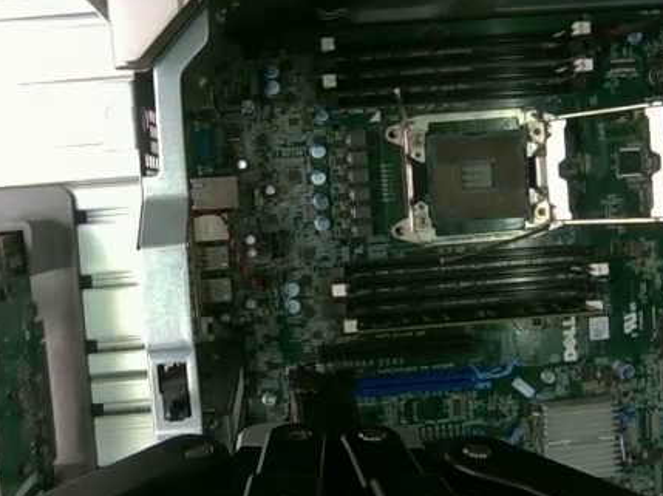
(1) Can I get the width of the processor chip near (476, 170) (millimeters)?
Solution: 58
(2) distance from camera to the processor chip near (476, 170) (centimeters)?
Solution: 35
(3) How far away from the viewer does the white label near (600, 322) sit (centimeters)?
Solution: 36
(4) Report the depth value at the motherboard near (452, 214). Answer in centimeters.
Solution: 35
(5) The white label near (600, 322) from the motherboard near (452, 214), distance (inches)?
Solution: 4
